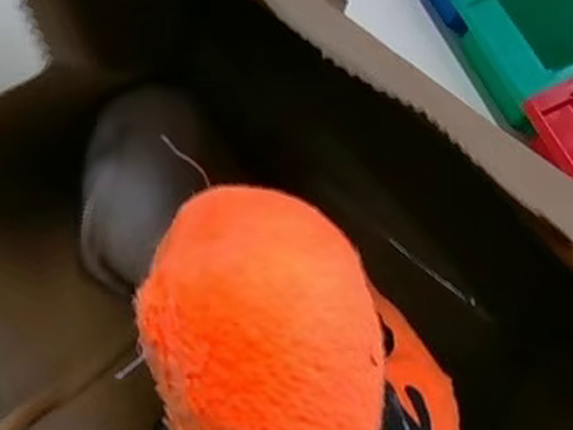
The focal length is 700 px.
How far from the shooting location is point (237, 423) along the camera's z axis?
0.060 m

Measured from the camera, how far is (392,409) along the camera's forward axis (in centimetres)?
7.5

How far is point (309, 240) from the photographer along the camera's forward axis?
0.079 meters

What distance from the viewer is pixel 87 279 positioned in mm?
194

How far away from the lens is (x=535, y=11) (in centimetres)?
59.2

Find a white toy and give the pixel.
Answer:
(124, 182)

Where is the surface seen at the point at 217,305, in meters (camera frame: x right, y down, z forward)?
(-0.007, 0.009, 0.066)

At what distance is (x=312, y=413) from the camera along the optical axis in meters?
0.062

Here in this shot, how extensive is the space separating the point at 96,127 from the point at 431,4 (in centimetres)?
46.4

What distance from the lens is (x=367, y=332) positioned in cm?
7.5

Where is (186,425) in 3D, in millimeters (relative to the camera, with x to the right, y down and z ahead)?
(-9, 20, 63)

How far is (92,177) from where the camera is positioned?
0.188m
